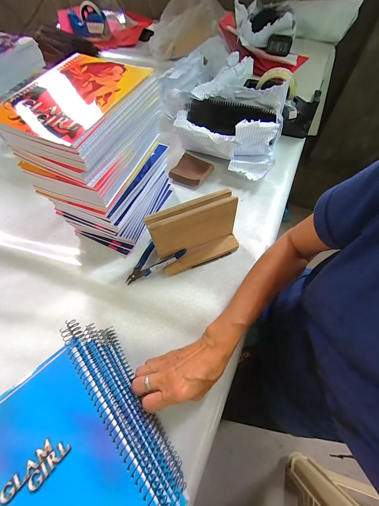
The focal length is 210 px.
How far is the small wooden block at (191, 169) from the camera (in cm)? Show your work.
Endpoints: (168, 175), (214, 167)
Real span ≈ 11.6 cm
Span in pixels = sqrt((214 - 168)^2 + (175 - 167)^2) = 47 px
Depth = focal length * real span / span in pixels = 210 * 11.6 / 47 = 51.8 cm
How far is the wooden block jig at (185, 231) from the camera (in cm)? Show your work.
Endpoints: (148, 231), (238, 198)
Real span ≈ 17.5 cm
Span in pixels = sqrt((238 - 148)^2 + (231 - 198)^2) = 96 px
Depth = focal length * real span / span in pixels = 210 * 17.5 / 96 = 38.3 cm
